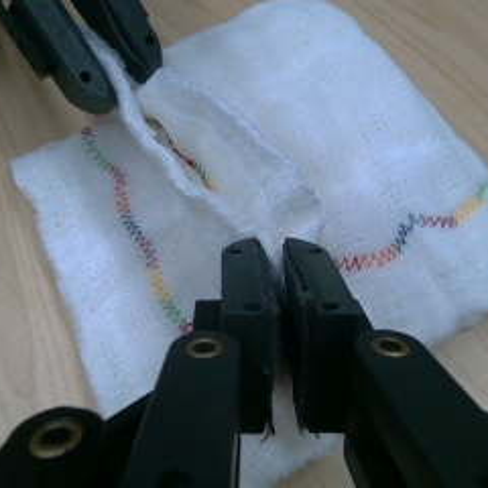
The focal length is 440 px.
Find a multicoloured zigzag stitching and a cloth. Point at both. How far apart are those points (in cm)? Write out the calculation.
Multicoloured zigzag stitching: pixel (171, 310), depth ≈ 12.7 cm
Cloth: pixel (279, 139), depth ≈ 13.9 cm
Difference across the image ≈ 6.1 cm
Depth difference = 13.9 - 12.7 = 1.2 cm
Distance = sqrt(difference across the image^2 + depth difference^2) = sqrt(6.1^2 + 1.2^2) = 6.2 cm
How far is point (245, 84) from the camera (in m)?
0.155
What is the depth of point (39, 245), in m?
0.156
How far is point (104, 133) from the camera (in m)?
0.164
